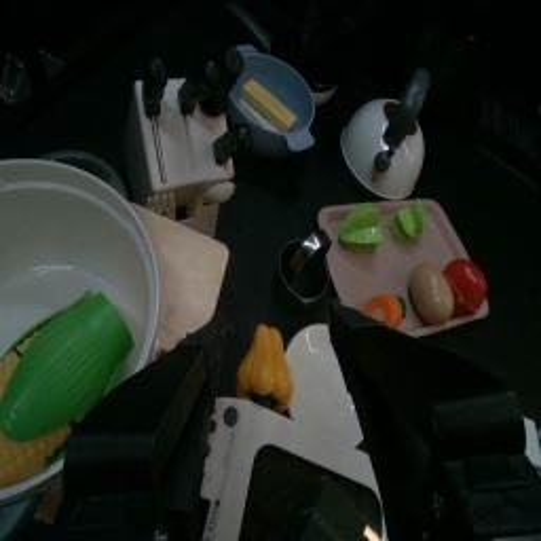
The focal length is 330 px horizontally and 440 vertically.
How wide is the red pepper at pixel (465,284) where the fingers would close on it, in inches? 1.5in
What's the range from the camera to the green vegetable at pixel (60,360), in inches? Somewhere near 7.9in.
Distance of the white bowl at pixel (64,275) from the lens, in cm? The camera is 26.9cm from the white bowl at pixel (64,275).
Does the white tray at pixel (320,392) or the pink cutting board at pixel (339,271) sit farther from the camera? Probably the pink cutting board.
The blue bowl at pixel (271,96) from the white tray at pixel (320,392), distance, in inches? Around 11.7in, point to point.
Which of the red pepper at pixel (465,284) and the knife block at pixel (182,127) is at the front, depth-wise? The knife block is in front.
